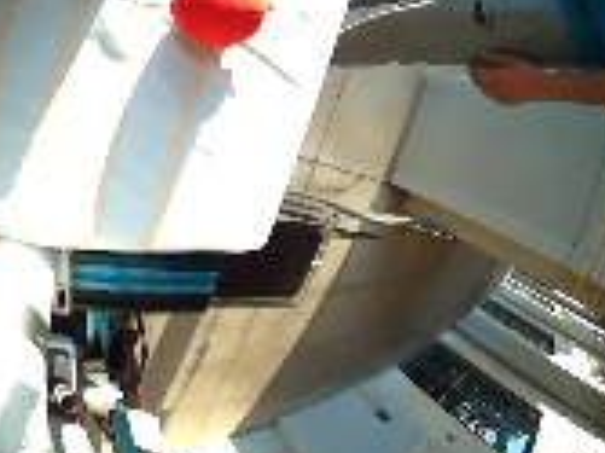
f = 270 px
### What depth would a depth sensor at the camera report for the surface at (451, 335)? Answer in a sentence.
The depth of the surface at (451, 335) is 566 centimeters.

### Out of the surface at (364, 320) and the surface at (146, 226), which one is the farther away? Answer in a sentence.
As for the surface at (364, 320) and the surface at (146, 226), the farther away is the surface at (364, 320).

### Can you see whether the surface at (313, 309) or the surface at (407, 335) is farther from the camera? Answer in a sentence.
Comparing the surface at (407, 335) and the surface at (313, 309), the more distant object is the surface at (407, 335).

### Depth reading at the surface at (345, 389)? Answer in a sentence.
The surface at (345, 389) has a depth from the camera of 339 centimeters.

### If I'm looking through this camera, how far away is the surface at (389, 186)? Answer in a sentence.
In camera coordinates, the surface at (389, 186) has a depth of 182 centimeters.

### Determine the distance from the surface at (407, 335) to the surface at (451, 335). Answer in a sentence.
The surface at (407, 335) and the surface at (451, 335) sit about 285 centimeters from each other.

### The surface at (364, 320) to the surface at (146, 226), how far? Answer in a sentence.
The distance of the surface at (364, 320) from the surface at (146, 226) is about 257 centimeters.

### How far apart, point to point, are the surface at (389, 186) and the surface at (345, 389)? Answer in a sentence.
A string stretched from the surface at (389, 186) to the surface at (345, 389) would measure 286 centimeters.

